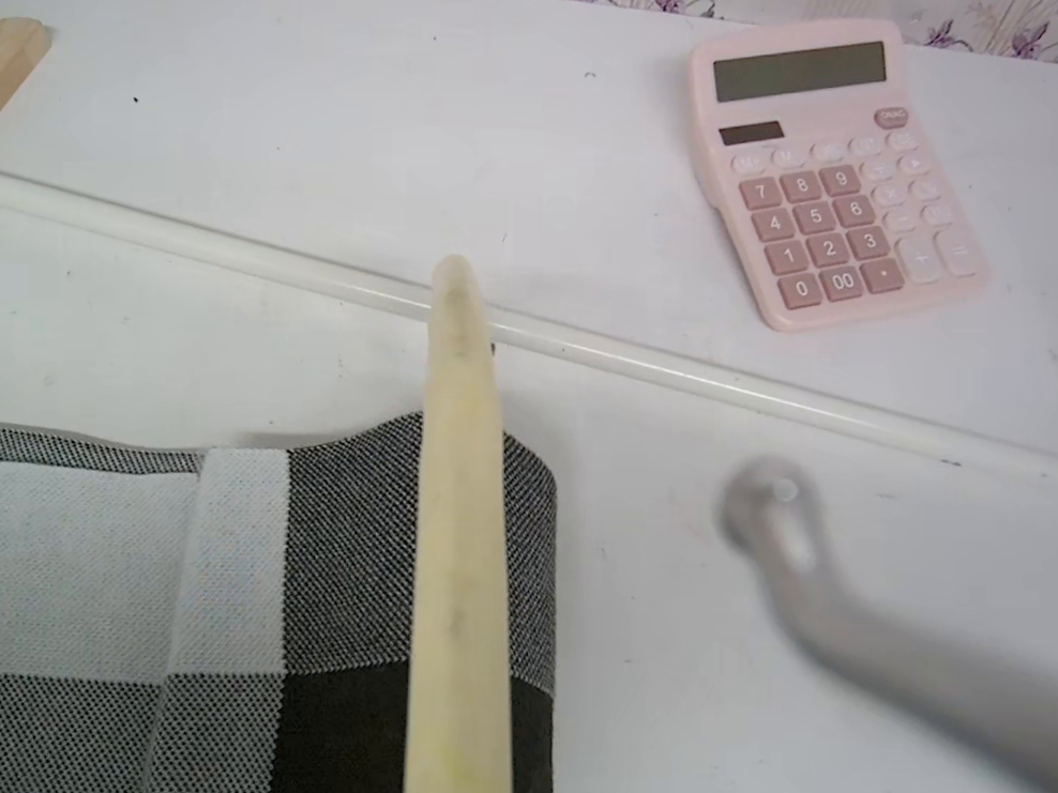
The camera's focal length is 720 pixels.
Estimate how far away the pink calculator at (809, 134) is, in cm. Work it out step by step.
Physical size ≈ 15.2 cm
Endpoints: (769, 27), (879, 317)
Apparent size = √((879 − 769)² + (317 − 27)²) = 310 px
Depth = focal length × physical size ÷ apparent size = 720 × 15.2 ÷ 310 = 35.3 cm
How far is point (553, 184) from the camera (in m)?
0.371
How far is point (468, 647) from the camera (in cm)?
9.0
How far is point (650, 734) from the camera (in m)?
0.256
